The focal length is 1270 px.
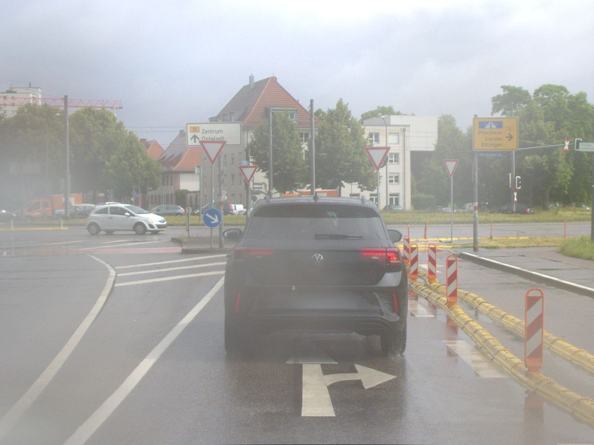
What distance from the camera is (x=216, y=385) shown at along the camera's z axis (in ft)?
37.3

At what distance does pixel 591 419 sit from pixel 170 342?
5.80 m

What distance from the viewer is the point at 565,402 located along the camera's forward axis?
10.0 m

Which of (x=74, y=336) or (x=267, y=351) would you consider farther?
(x=74, y=336)

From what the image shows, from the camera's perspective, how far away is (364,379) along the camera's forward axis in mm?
11409

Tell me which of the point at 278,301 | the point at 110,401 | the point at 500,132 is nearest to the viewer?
the point at 110,401

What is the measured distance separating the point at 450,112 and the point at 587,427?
33.7 metres

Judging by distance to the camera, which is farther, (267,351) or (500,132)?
(500,132)

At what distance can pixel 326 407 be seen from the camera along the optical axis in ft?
31.1

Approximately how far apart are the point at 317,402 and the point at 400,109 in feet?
109

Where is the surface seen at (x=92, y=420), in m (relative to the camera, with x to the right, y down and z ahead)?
(-1.40, 1.35, 8.73)

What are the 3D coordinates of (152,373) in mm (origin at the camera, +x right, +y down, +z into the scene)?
(-1271, 1317, 11183)

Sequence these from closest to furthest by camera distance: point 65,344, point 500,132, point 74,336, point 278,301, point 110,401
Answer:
point 110,401, point 278,301, point 65,344, point 74,336, point 500,132

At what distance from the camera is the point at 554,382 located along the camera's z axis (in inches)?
403

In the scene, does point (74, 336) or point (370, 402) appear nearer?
point (370, 402)

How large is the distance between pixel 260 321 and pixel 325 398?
6.19 ft

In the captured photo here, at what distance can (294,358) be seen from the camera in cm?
1173

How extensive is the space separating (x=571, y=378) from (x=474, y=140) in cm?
3226

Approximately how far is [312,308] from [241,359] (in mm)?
805

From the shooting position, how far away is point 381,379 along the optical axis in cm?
1145

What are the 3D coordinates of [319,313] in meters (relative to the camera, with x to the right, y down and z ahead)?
(0.21, 0.82, 11.57)

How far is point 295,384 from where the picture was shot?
11.6 metres

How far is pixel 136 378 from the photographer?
10.8 meters
